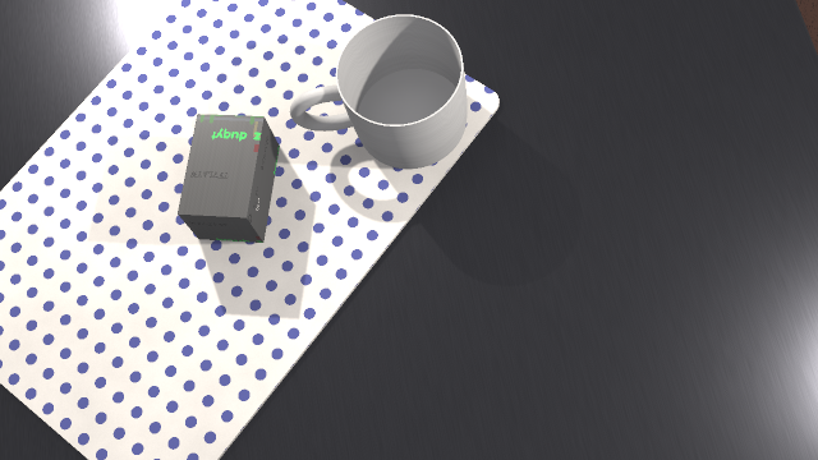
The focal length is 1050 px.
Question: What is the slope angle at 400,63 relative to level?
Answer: roughly 86°

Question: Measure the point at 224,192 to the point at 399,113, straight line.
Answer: roughly 131 mm

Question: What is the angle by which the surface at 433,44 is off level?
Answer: roughly 89°

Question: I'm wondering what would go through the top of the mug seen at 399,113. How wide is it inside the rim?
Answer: roughly 76 mm

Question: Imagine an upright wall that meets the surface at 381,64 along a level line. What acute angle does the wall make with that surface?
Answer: roughly 3°

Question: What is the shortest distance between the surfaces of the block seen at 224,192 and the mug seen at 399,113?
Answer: roughly 16 mm

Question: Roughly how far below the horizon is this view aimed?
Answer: roughly 67°

